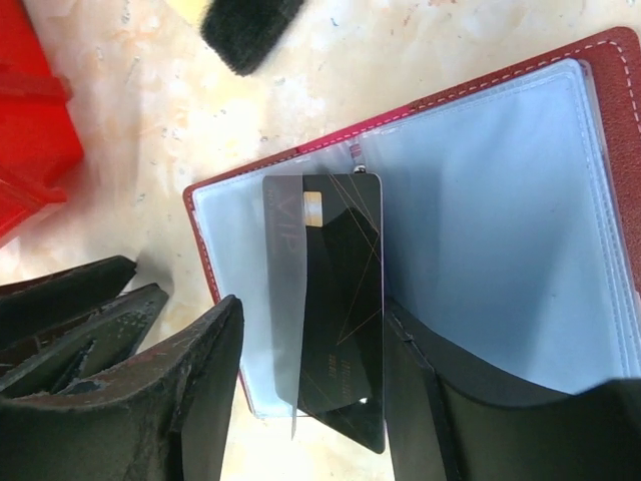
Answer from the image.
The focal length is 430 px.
Would you say point column 262, row 345 lies more than 10cm from where the camera is?

yes

Work out how far point column 63, row 230 is from point column 417, row 308. (in cm)

20.3

Point column 218, row 43 is how far from the camera in cm?

15.5

Is the gap between the camera and point column 476, row 362 smaller than 6cm?

no

